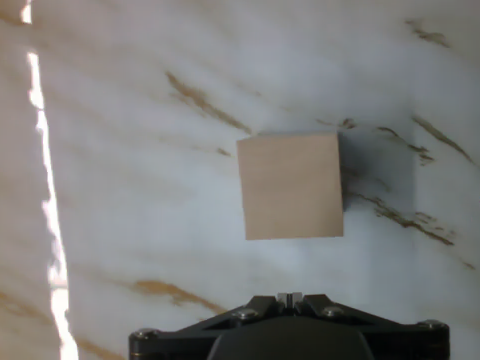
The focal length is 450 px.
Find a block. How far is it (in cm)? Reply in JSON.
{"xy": [289, 163], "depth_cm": 25.1}
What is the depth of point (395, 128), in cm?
29.9
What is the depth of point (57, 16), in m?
0.311
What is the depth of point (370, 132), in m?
0.301
